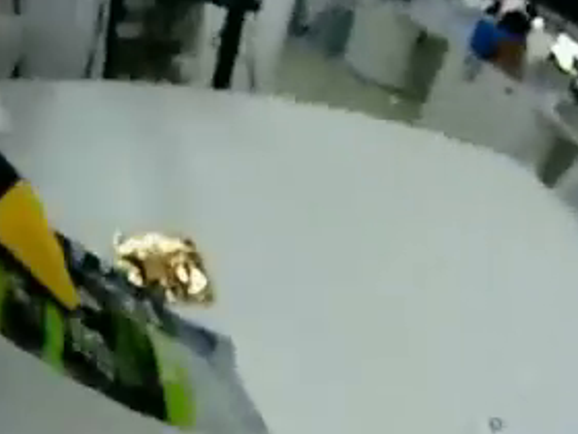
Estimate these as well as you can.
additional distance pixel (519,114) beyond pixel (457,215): 64 inches
